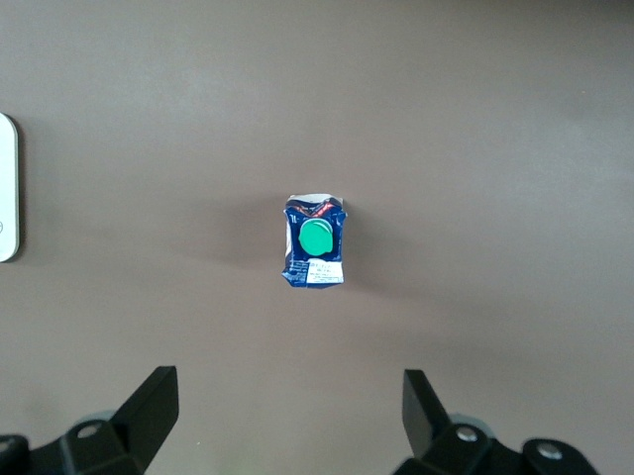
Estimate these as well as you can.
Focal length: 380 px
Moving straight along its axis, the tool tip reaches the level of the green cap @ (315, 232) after 19.8 cm.
